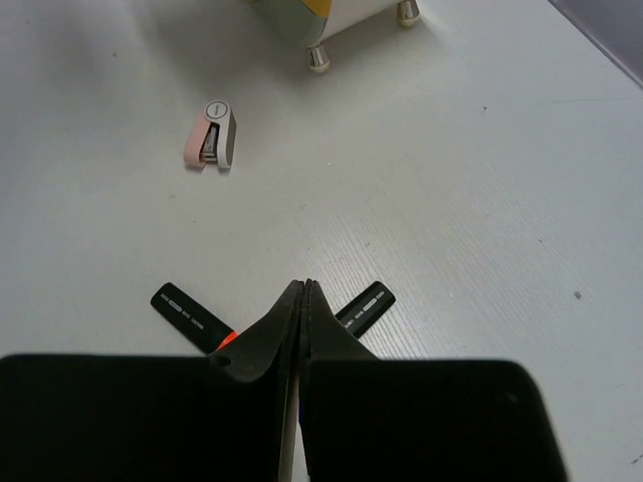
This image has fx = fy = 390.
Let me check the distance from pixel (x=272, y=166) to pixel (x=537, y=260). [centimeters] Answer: 25.9
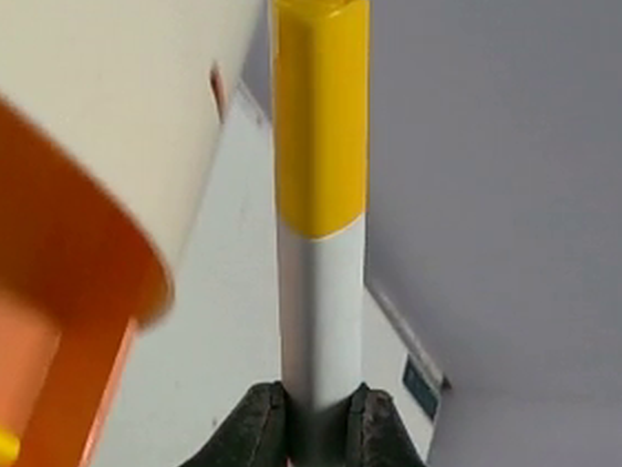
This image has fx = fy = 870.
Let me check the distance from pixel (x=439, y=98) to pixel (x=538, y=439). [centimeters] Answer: 50.9
